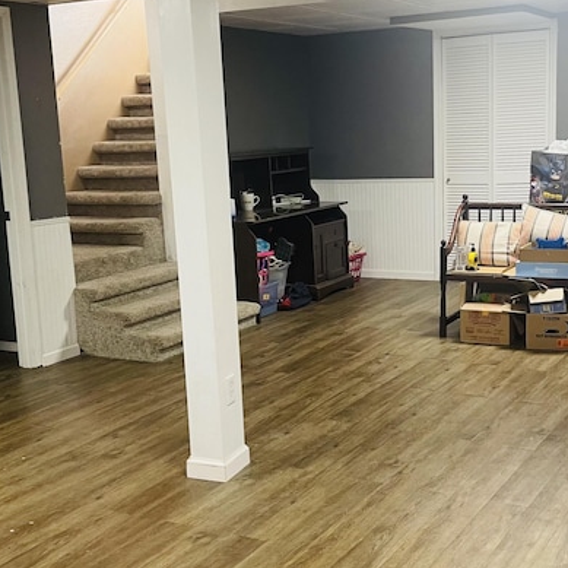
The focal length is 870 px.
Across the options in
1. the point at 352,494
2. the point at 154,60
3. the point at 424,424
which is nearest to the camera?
the point at 352,494

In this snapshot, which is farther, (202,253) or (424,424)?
(424,424)

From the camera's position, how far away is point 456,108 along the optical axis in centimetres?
795

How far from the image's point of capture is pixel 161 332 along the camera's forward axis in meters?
5.86

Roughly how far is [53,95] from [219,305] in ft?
9.37

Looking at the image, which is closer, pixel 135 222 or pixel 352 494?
pixel 352 494

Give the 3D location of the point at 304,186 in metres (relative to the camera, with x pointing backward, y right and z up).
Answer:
(-8.29, 0.20, 0.94)

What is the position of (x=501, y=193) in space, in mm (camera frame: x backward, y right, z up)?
(-7886, 2013, 838)

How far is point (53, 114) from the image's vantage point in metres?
5.90

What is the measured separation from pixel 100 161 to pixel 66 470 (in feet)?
12.8

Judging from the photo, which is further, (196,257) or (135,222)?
(135,222)

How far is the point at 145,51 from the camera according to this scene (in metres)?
7.87

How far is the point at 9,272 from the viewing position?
6.00 m

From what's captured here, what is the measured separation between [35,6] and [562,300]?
153 inches

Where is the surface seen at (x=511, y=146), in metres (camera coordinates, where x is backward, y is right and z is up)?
(-7.77, 2.08, 1.25)

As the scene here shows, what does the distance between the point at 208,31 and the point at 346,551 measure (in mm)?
2112

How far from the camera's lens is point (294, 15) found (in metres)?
6.81

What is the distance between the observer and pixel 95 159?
7.40 meters

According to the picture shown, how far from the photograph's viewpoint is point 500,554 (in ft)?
9.98

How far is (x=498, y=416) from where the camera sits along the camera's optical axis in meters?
4.42

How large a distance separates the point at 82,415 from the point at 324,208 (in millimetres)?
3559

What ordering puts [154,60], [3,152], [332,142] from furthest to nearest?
[332,142] > [154,60] > [3,152]

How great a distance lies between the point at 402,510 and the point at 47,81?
3.88 meters
